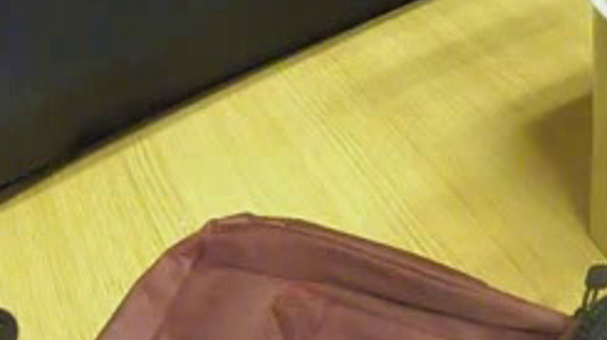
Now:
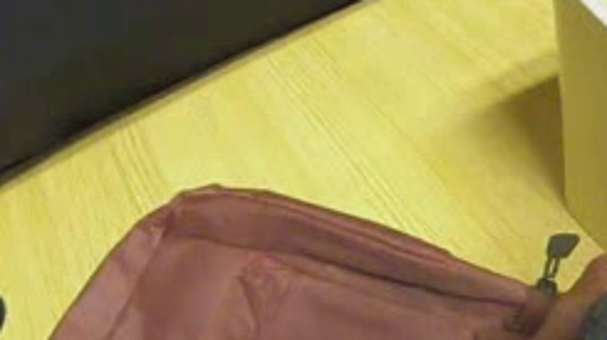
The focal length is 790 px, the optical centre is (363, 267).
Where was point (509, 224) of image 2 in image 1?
[526, 243]
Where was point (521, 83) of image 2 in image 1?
[542, 106]
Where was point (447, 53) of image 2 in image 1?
[467, 74]
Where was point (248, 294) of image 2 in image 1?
[282, 323]
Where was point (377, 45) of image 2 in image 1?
[397, 63]
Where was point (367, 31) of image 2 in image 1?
[387, 48]
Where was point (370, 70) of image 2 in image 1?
[390, 89]
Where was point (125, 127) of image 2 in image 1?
[139, 142]
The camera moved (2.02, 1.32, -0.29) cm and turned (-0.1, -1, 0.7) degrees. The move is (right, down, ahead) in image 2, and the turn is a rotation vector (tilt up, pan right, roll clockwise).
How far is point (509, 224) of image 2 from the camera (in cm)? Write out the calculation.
Match in image 1: (526, 243)
Lens distortion: too large to triangulate
Estimated depth: about 41.7 cm
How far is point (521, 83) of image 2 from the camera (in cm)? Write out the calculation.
Match in image 1: (542, 106)
Lens distortion: too large to triangulate
Estimated depth: about 47.1 cm
